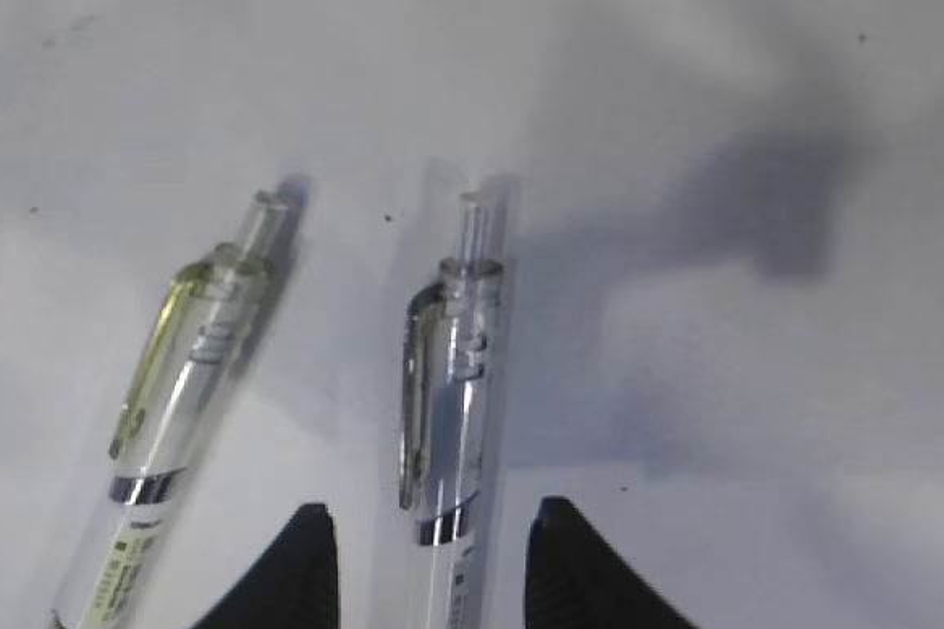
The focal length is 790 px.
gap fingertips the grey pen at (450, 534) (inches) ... 0.9
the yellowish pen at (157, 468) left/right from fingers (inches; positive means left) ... 1.9
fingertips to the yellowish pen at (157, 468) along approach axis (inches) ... 1.0
